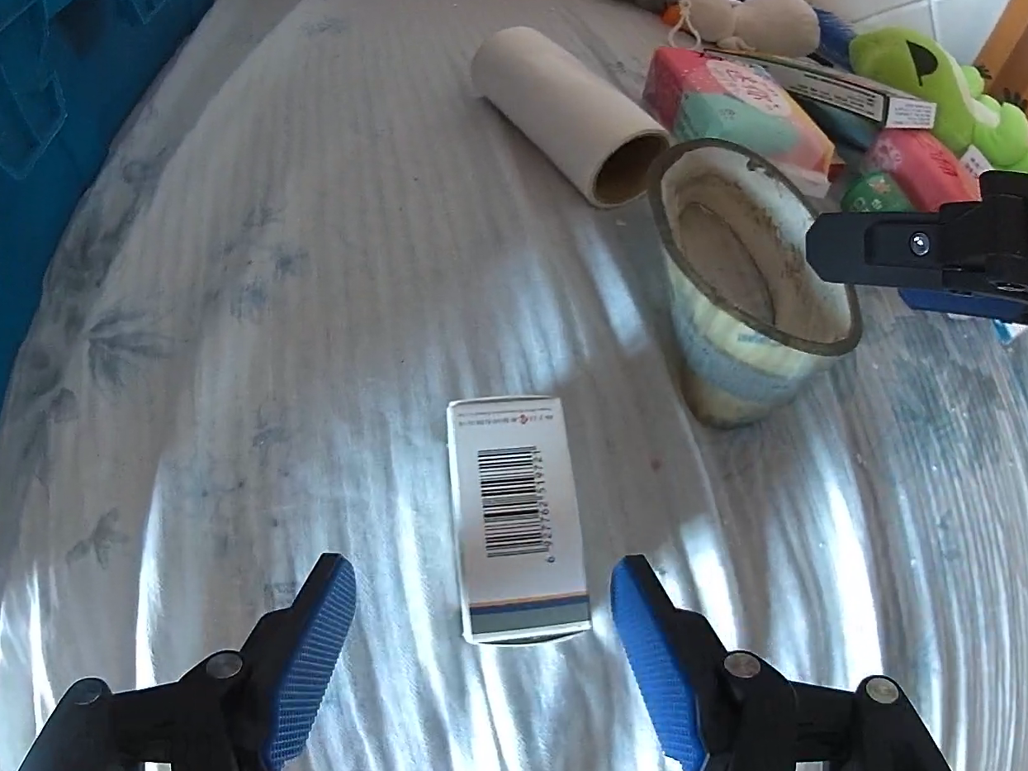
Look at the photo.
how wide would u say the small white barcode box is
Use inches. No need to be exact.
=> 1 inch
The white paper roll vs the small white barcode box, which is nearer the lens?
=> The small white barcode box
